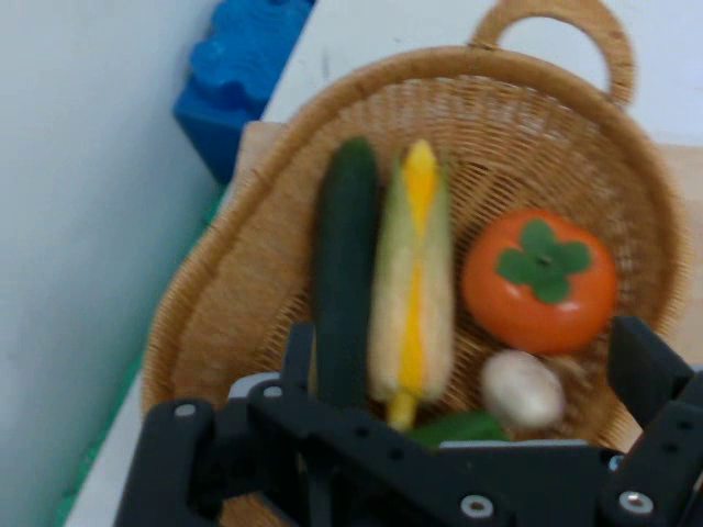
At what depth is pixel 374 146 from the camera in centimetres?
49.0

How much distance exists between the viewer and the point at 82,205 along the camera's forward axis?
2.031 feet

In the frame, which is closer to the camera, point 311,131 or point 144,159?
point 311,131

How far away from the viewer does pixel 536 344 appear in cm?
39.3

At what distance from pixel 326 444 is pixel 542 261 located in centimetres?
30.0

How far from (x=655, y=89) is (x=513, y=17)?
0.463 ft

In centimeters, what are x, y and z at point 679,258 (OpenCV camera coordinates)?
(18.6, -0.2, 38.2)

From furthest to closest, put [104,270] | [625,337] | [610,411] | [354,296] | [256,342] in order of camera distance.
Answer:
[104,270] → [256,342] → [354,296] → [610,411] → [625,337]

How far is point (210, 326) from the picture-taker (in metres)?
0.437

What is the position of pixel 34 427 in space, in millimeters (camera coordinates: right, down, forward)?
(-302, 157, 638)

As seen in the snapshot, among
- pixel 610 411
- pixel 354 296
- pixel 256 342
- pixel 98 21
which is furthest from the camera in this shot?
pixel 98 21

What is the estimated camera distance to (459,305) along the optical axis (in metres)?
0.450

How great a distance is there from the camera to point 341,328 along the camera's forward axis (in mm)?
402

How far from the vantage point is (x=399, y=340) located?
398 millimetres

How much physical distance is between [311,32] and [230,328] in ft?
0.962

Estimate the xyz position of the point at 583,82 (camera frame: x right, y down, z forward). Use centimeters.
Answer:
(15.1, -11.8, 43.7)

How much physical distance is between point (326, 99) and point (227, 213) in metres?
0.105

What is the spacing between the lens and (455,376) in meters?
0.440

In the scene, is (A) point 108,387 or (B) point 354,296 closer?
(B) point 354,296

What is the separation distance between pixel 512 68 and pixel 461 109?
1.86 inches

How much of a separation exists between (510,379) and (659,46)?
0.317 m

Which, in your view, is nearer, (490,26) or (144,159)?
(490,26)

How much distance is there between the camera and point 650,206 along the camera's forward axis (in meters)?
0.415
